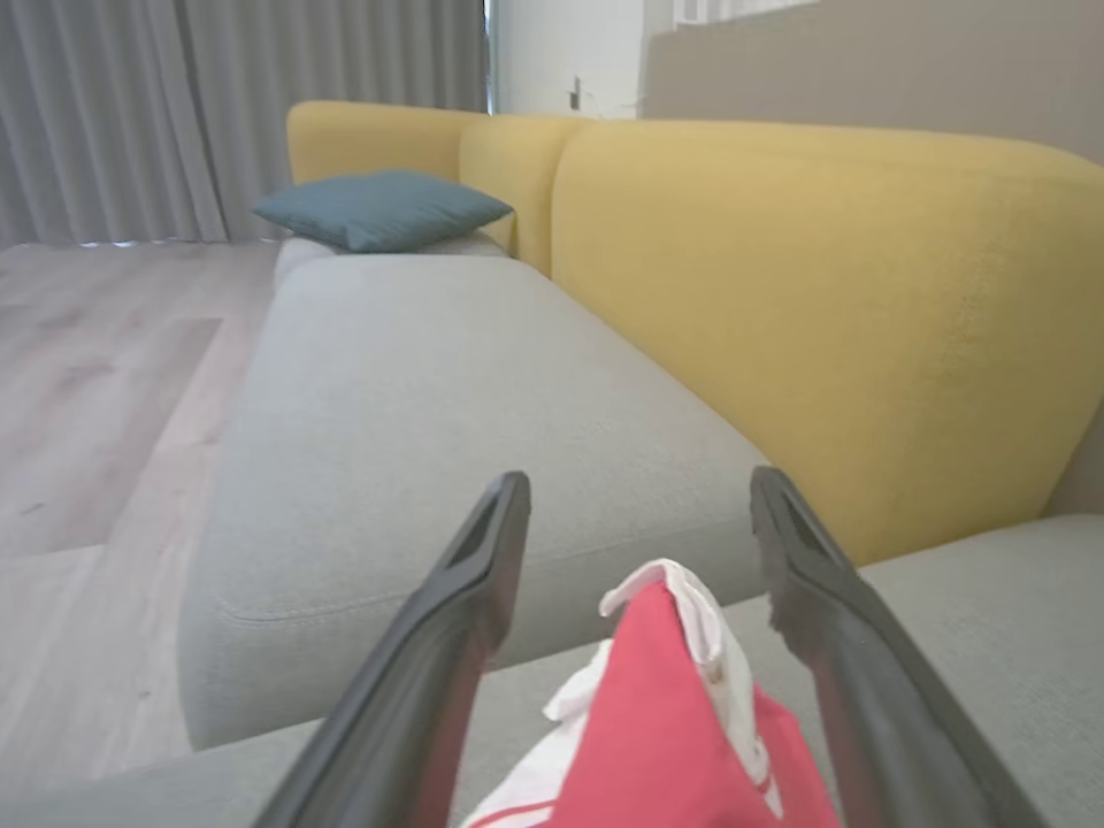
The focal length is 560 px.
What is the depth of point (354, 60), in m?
2.759
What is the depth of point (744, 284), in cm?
70.7
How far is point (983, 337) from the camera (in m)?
0.481
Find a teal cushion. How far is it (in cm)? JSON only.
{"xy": [392, 211], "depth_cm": 133.1}
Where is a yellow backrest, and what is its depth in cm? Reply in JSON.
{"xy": [879, 280], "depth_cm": 52.7}
